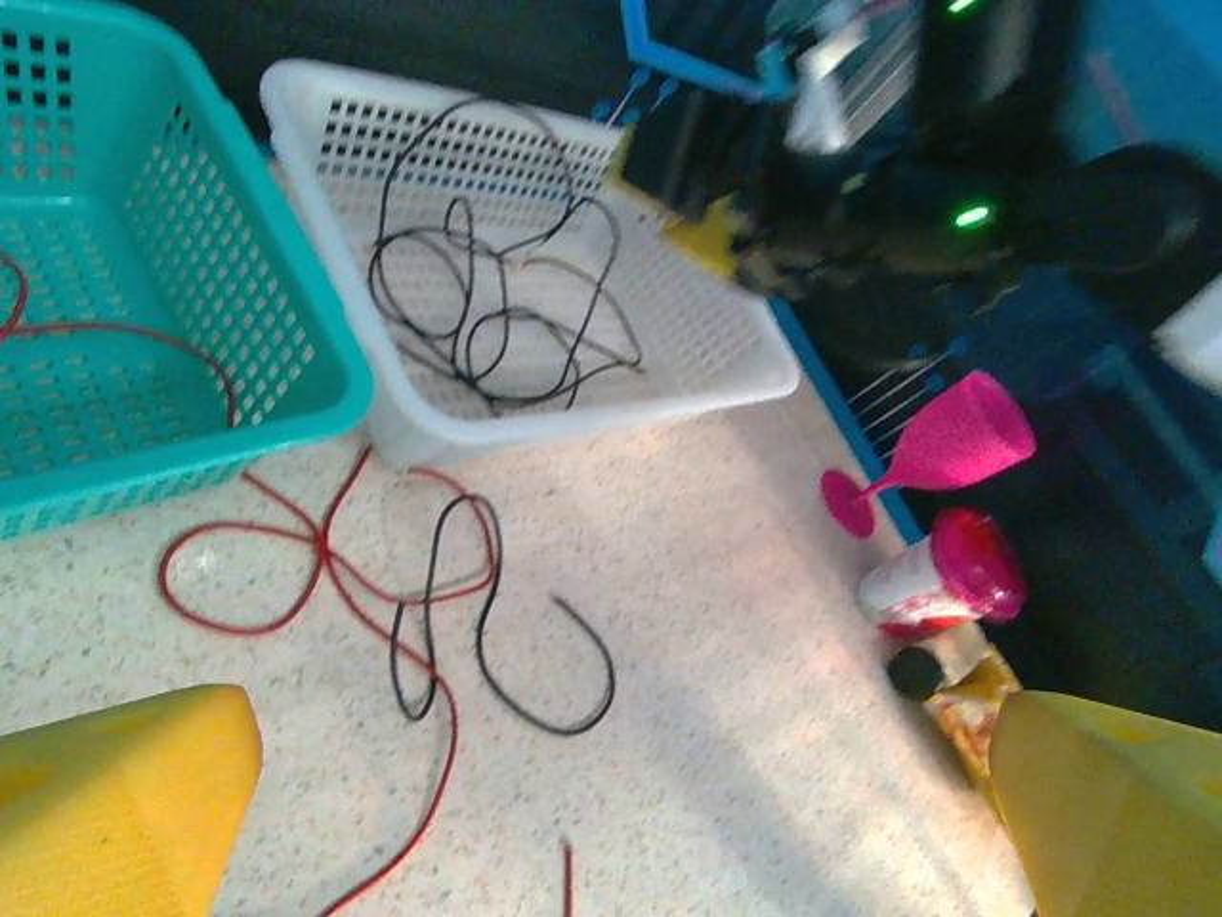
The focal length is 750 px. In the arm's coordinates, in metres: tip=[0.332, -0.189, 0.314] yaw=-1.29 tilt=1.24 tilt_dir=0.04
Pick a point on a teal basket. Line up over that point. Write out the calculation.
Teal basket: at (146, 214)
Going straight down, the gripper lands: below the image
Gap right in the image ≈ -0.142 m
Gap up in the image ≈ 0.326 m
Image right, in the arm's axes = (cos(yaw), sin(yaw)) = (cos(-1.29), sin(-1.29)) = (0.277, -0.961)
Image up, in the arm's axes = (-sin(yaw), cos(yaw)) = (0.961, 0.277)
Move = gap right * image right + gap up * image up = -0.142 * (0.277, -0.961) + 0.326 * (0.961, 0.277) = (0.274, 0.227) m
Target = tip + move = (0.332, -0.189) + (0.274, 0.227) = (0.606, 0.038) m
Distance to move = sqrt(0.274^2 + 0.227^2) = 0.356 m
Lined up before moving (within 0.02 m)? 0.356 >= 0.02, so no
